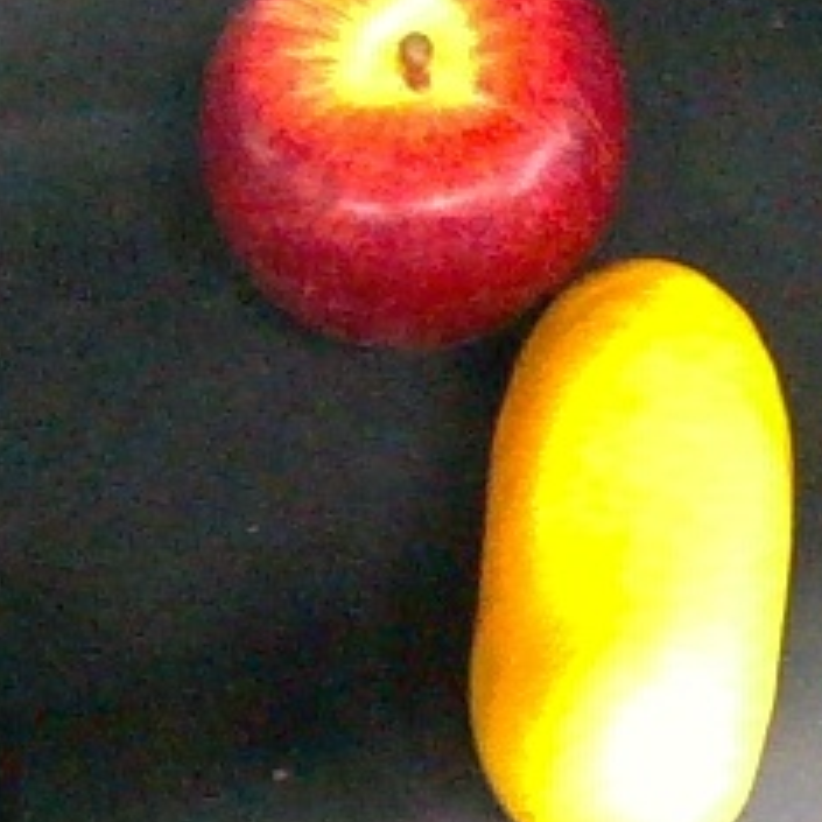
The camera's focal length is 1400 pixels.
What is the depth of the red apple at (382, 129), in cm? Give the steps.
Physical span ≈ 7.5 cm
Opposite edges: (204, 129), (624, 129)
Span in pixels = 624 - 204 = 420 px
Distance from the camera = focal length × physical span / span in pixels = 1400 × 7.5 / 420 = 25.0 cm
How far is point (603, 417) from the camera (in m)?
0.236
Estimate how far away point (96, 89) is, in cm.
30.7
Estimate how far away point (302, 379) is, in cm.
28.9
